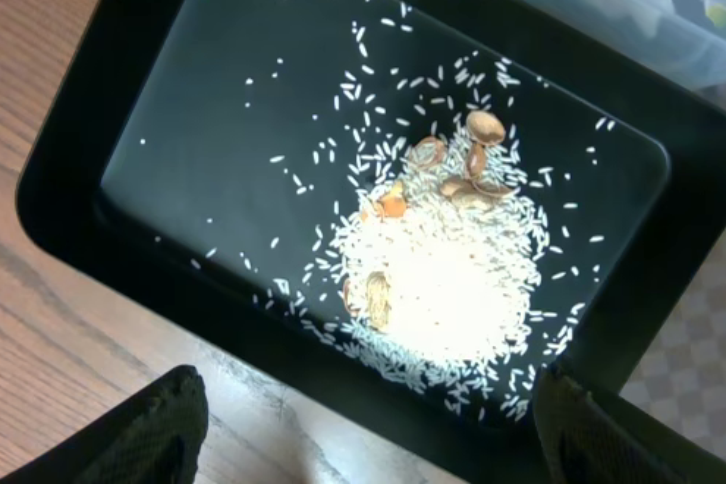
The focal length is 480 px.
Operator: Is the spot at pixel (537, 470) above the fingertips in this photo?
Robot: No
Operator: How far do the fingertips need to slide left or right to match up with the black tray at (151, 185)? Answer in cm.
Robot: 11 cm left
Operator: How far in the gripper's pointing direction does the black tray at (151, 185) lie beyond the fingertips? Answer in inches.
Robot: Approximately 6 in
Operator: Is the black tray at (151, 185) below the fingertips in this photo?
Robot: No
